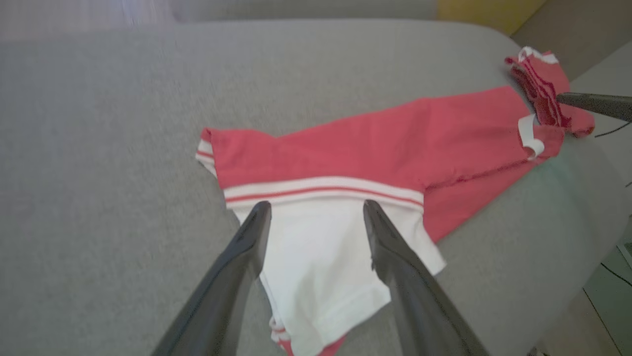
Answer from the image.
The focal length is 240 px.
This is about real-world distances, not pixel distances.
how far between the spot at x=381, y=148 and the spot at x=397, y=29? 27 centimeters.
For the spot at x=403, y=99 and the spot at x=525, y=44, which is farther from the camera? The spot at x=525, y=44.
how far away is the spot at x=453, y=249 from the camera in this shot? 23 centimeters.
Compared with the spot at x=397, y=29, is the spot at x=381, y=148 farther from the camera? No.
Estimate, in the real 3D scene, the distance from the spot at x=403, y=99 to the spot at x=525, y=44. 78 centimeters.
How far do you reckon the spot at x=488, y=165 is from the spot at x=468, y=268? 11 centimeters.
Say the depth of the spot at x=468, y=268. 23 centimeters.
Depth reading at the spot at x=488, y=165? 26 centimeters.
